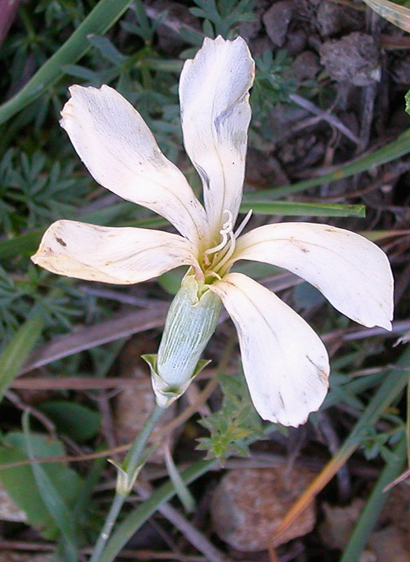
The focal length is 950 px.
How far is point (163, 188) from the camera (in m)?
0.119
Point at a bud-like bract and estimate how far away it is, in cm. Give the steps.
Position in the image: (184, 340)
Edge pixels: (161, 405), (199, 285)
Apparent span = sqrt((199 - 161)**2 + (405 - 285)**2) = 126 px
True span ~ 1.6 cm
Depth = focal length * true span / apparent span = 950 * 1.6 / 126 = 12.1 cm
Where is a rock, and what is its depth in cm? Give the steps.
Position in the image: (259, 506)
Edge pixels: (213, 521), (313, 478)
Apparent span = sqrt((313 - 213)**2 + (521 - 478)**2) = 109 px
True span ~ 2.1 cm
Depth = focal length * true span / apparent span = 950 * 2.1 / 109 = 18.3 cm
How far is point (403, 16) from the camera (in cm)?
13.2
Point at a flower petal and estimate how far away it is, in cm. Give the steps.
Position in the image: (217, 121)
Edge pixels: (217, 39), (217, 230)
Apparent span = 230 - 39 = 191 px
True span ~ 2.5 cm
Depth = focal length * true span / apparent span = 950 * 2.5 / 191 = 12.4 cm
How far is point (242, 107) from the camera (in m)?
0.123
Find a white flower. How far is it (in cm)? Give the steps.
Position in the image: (210, 227)
Edge pixels: (79, 87), (326, 389)
Apparent span = sqrt((326 - 79)**2 + (389 - 87)**2) = 390 px
True span ~ 4.8 cm
Depth = focal length * true span / apparent span = 950 * 4.8 / 390 = 11.7 cm
